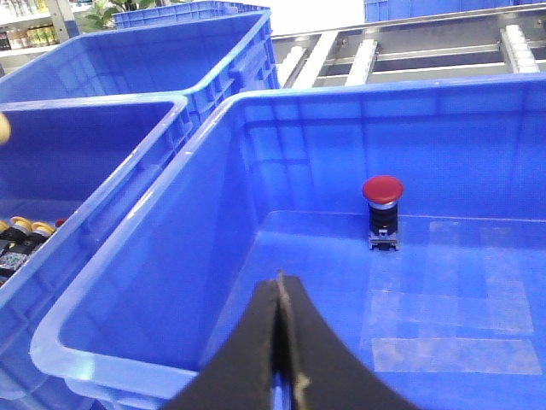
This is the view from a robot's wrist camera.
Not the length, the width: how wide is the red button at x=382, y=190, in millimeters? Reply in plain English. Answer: The physical width of the red button at x=382, y=190 comes out to 39 millimeters.
